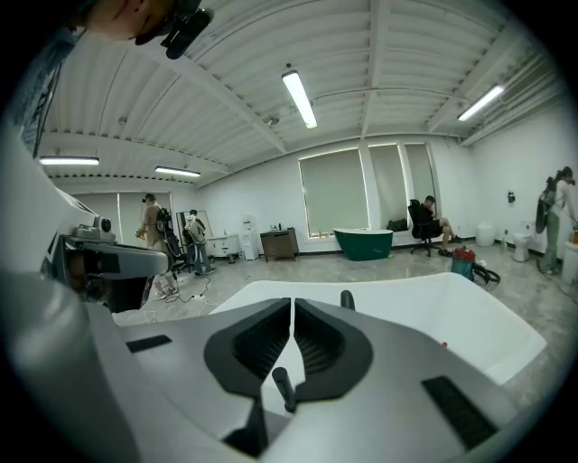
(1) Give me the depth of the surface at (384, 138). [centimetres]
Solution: It's roughly 285.3 cm from the lens.
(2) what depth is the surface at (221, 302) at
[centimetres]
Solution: Looks like 180.6 cm.
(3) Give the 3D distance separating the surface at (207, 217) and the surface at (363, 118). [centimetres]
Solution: I'd say 604.5 cm.
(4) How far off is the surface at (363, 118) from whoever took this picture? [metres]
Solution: 2.256 m or so.
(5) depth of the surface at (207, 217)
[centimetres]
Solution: The camera is 504.9 cm from the surface at (207, 217).
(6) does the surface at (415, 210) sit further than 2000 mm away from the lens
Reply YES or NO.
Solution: YES
